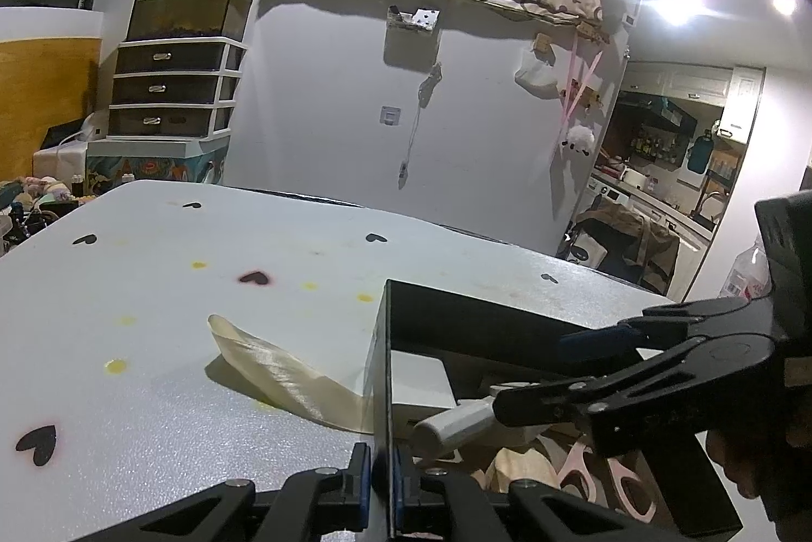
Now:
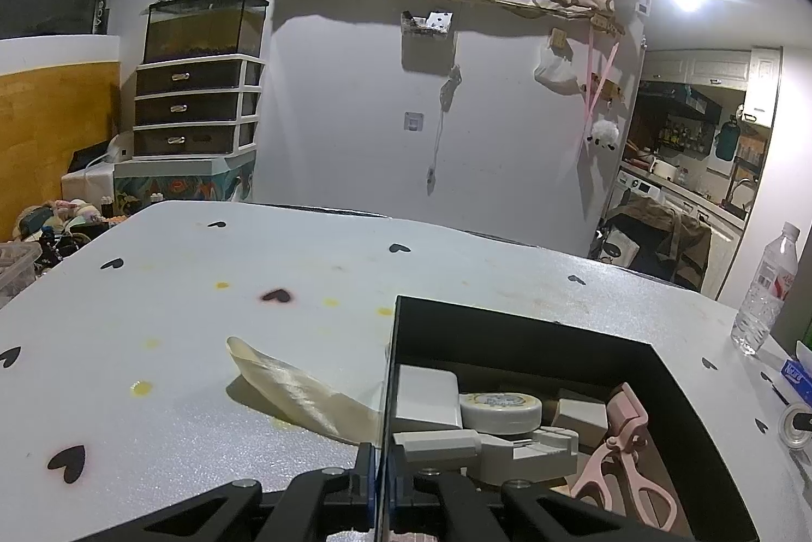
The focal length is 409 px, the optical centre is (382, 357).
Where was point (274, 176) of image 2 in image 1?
[248, 162]
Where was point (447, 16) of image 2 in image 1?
[434, 13]
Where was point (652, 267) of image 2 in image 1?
[619, 271]
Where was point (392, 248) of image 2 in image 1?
[368, 237]
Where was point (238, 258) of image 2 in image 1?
[214, 238]
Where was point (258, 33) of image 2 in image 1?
[243, 18]
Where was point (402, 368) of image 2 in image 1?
[393, 354]
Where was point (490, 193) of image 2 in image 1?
[461, 190]
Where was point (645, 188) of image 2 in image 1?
[614, 195]
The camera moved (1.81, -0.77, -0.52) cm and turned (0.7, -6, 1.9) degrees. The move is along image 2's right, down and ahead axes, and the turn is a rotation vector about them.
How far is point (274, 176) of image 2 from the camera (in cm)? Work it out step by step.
In image 1: (248, 162)
Lens distortion: too large to triangulate
Depth by eye ≈ 116.4 cm
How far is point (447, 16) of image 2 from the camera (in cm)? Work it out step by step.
In image 1: (434, 13)
Lens distortion: too large to triangulate
Depth by eye ≈ 82.3 cm
